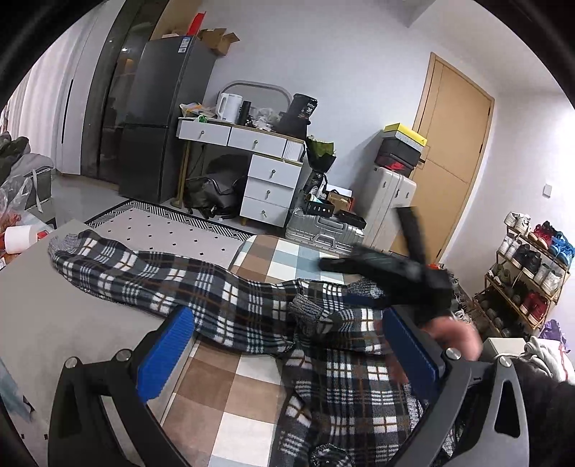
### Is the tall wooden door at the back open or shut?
It is shut

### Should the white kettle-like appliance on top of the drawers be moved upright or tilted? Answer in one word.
Upright

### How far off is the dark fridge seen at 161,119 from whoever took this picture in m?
1.154

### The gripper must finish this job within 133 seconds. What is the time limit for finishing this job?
The time limit is 133 seconds.

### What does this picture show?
A gripper with blue pads is over a dark plaid garment in a cluttered room, with a blurry hand holding a black device nearby.

